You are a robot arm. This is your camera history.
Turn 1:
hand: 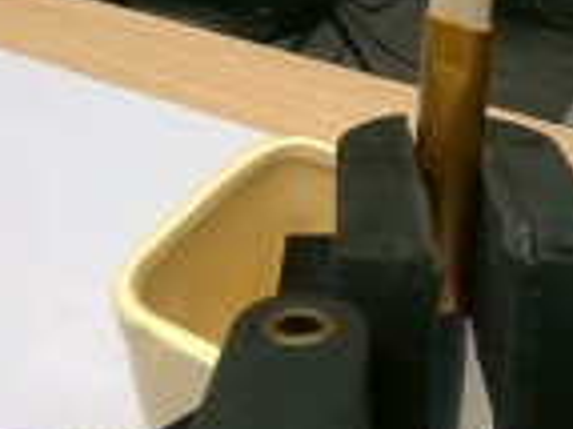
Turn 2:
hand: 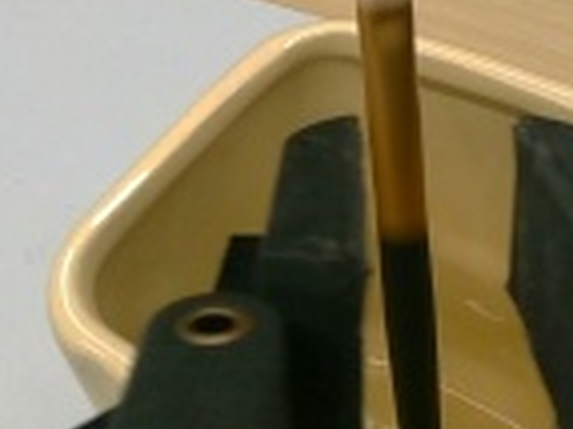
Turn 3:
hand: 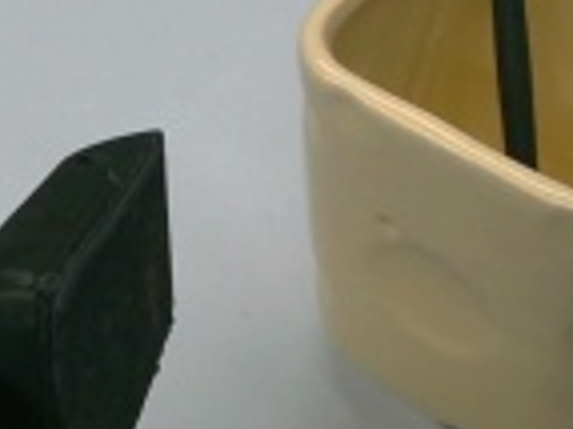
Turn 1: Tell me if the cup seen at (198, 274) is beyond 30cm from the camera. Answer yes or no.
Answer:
No.
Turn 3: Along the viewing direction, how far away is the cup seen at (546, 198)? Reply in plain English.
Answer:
The cup seen at (546, 198) lies at roughly 13.5cm from the camera.
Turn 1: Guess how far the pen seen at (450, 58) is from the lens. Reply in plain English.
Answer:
In camera coordinates, the pen seen at (450, 58) has a depth of 9.2cm.
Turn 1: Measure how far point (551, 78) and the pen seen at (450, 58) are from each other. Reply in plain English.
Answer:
In the real scene, point (551, 78) and the pen seen at (450, 58) are separated by 166.2cm, point to point.
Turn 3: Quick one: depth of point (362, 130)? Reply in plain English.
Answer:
Point (362, 130) sits 15.6cm from the camera.
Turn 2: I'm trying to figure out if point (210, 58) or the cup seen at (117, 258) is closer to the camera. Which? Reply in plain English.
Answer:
Of point (210, 58) and the cup seen at (117, 258), the one in front from the camera's view is the cup seen at (117, 258).
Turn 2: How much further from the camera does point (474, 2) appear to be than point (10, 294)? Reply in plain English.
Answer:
The depth of point (474, 2) exceeds that of point (10, 294) by 10.1cm.
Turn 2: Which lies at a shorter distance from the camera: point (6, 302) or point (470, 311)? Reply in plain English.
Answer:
Between point (470, 311) and point (6, 302), the nearer to the camera turns out to be point (470, 311).
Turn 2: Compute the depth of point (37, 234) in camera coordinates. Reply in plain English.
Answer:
The camera sees point (37, 234) at a depth of 29.0cm.
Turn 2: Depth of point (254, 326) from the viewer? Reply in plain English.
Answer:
The depth of point (254, 326) is 7.0cm.
